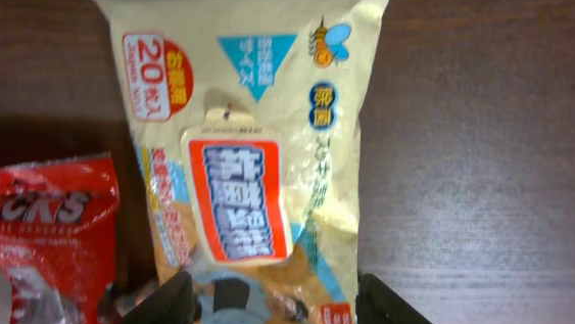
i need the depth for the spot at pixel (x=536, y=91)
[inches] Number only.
6.9
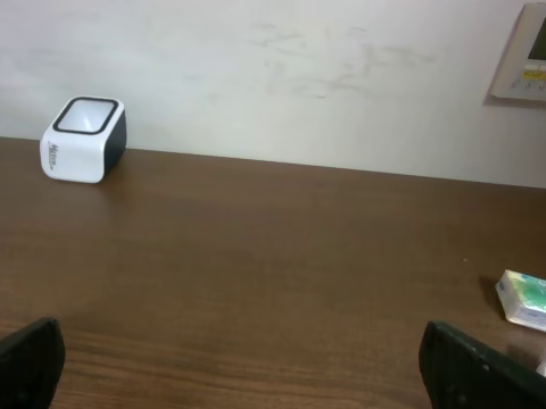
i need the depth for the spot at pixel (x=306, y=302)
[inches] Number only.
13.7
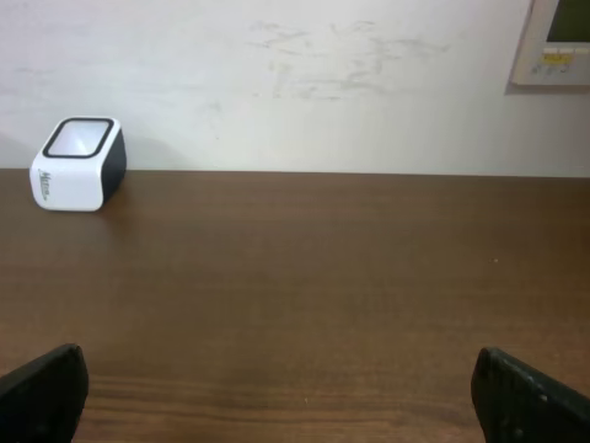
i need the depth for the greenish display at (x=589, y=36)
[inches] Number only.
21.9
